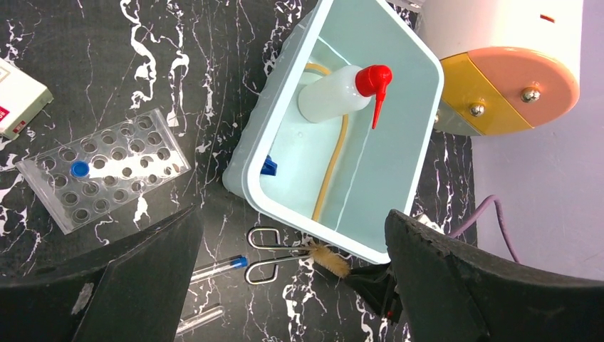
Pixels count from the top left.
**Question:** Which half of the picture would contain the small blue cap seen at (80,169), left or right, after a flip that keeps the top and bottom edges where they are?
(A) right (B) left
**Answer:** A

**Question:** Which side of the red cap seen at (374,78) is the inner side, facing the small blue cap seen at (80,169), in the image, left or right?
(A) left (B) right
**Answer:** A

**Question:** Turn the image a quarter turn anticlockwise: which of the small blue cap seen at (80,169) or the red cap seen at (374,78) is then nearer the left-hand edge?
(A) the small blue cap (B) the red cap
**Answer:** B

